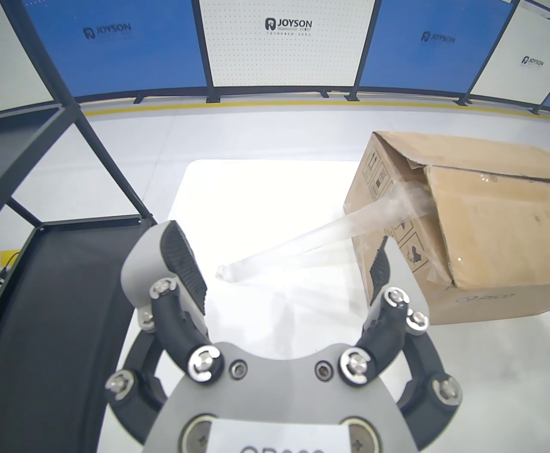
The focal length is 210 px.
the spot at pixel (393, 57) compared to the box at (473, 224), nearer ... the box at (473, 224)
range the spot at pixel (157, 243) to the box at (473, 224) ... 259 mm
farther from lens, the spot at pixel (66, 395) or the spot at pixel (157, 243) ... the spot at pixel (66, 395)
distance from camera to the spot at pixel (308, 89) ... 2113 mm
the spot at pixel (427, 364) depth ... 67 mm
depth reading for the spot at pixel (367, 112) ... 1988 mm
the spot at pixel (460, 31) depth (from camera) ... 1598 mm
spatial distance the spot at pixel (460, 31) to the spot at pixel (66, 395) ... 3208 mm
